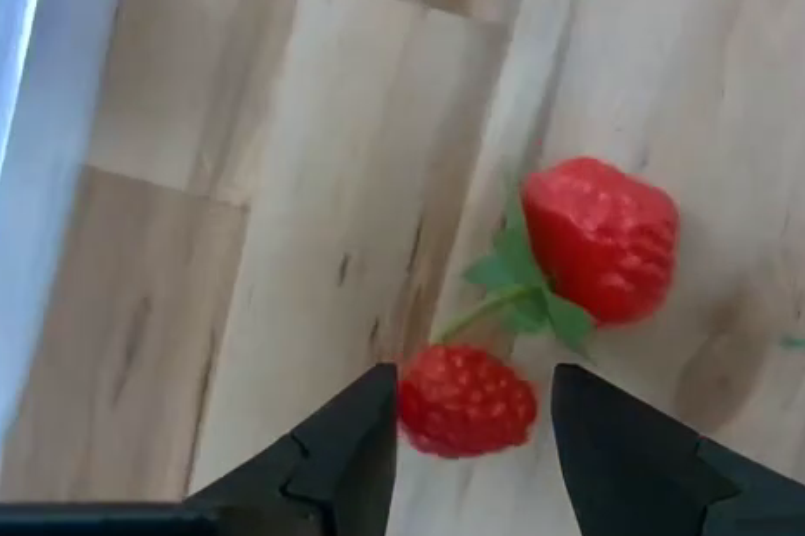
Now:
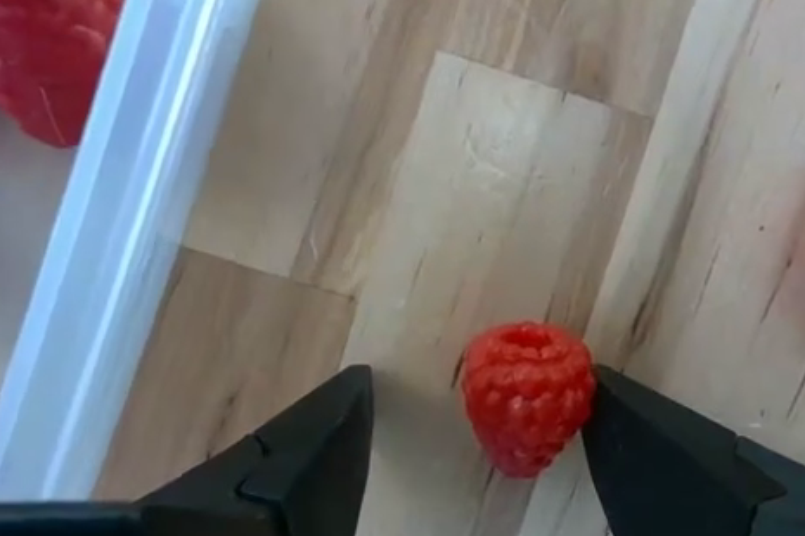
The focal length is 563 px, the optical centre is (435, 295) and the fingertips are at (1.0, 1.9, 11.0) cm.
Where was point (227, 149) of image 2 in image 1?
[120, 75]
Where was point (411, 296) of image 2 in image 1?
[295, 206]
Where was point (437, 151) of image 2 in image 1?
[312, 67]
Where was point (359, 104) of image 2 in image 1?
[237, 22]
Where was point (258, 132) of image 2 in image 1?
[148, 57]
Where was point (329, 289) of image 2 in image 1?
[224, 201]
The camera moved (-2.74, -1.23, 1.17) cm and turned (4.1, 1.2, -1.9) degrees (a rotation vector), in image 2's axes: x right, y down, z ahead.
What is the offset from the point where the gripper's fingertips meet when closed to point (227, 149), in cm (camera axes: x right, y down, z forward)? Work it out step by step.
In image 1: (120, 75)
Lens distortion: small
Without the rotation = (120, 75) rotated by (-4.1, -1.2, 1.9) degrees = (119, 108)
Disparity in x = 119 - 227 = -108 px
Pixels from centre = 119 - 435 = -316 px
Depth = (focal length · move right - pixels from centre · move ahead) / disparity = (563 · (-2.74) - (-316) · 1.17) / (-108) = (-1542.62 - (-369.72)) / (-108) = -1172.9 / (-108) = 10.9 cm
Right of the camera = (x - centre x) · depth / focal length = (227 - 435) · 10.9 / 563 = -4.0 cm
Down from the camera = (y - centre y) · depth / focal length = (149 - 295) · 10.9 / 563 = -2.8 cm
From the fingertips = (right, down, depth) - fingertips = (-4.0, -2.8, 10.9) - (1.0, 1.9, 11.0) = (-5.0, -4.7, -0.1) cm
Would closing now pinch that exact spot? no
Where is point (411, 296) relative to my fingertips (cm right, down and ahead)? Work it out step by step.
In image 1: (295, 206)
Lens distortion: small
Without the rotation = (295, 206) rotated by (-4.1, -1.2, 1.9) degrees = (286, 242)
Disparity in x = 286 - 411 = -125 px
Pixels from centre = 286 - 435 = -149 px
Depth = (focal length · move right - pixels from centre · move ahead) / disparity = (563 · (-2.74) - (-149) · 1.17) / (-125) = (-1542.62 - (-174.33)) / (-125) = -1368.29 / (-125) = 10.9 cm
Right of the camera = (x - centre x) · depth / focal length = (411 - 435) · 10.9 / 563 = -0.5 cm
Down from the camera = (y - centre y) · depth / focal length = (296 - 295) · 10.9 / 563 = 0.0 cm
From the fingertips = (right, down, depth) - fingertips = (-0.5, 0.0, 10.9) - (1.0, 1.9, 11.0) = (-1.5, -1.9, -0.1) cm
Would closing now pinch that exact spot? maybe
